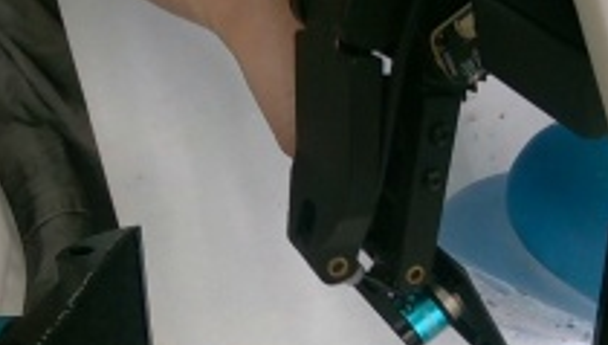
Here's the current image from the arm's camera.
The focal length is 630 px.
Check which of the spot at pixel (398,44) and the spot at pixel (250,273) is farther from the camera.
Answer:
The spot at pixel (250,273)
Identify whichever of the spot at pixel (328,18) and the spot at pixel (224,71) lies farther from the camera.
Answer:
The spot at pixel (224,71)
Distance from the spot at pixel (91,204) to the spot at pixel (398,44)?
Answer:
294 mm
